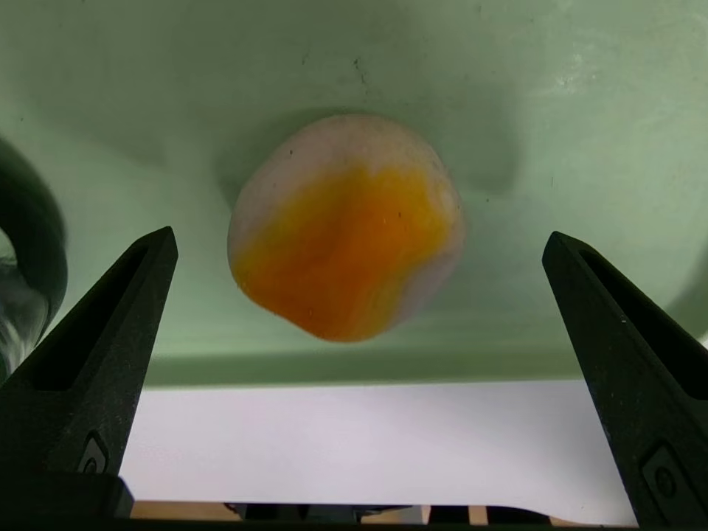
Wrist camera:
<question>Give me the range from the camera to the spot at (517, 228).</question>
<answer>15.3 cm</answer>
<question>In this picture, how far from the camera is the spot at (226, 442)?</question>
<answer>24.7 cm</answer>
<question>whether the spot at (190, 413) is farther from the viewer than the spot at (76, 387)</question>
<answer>yes</answer>
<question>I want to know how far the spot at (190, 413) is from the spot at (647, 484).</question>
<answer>20.0 cm</answer>
